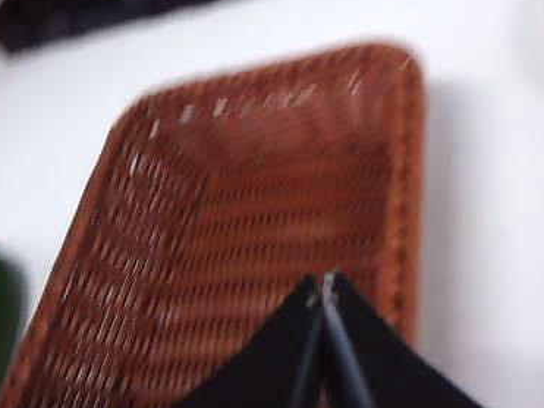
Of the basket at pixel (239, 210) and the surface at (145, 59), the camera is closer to the basket at pixel (239, 210).
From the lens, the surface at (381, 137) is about 37 centimeters away.
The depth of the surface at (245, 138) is 40 centimeters.
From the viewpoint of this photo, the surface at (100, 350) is 34 centimeters away.
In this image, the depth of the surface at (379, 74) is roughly 34 centimeters.
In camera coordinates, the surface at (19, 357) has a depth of 33 centimeters.
